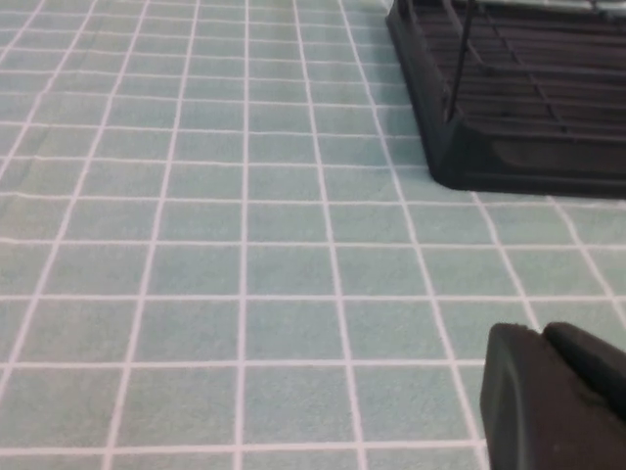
| distance the point at (335, 403) to the green tiled table near (245, 265) (millimeters) | 118 |
| farther of the point at (371, 380) and the green tiled table near (245, 265) | green tiled table near (245, 265) |
| range to the point at (260, 313) (millimeters) | 351 |
| camera depth of the point at (284, 111) (millimeters) | 551 |
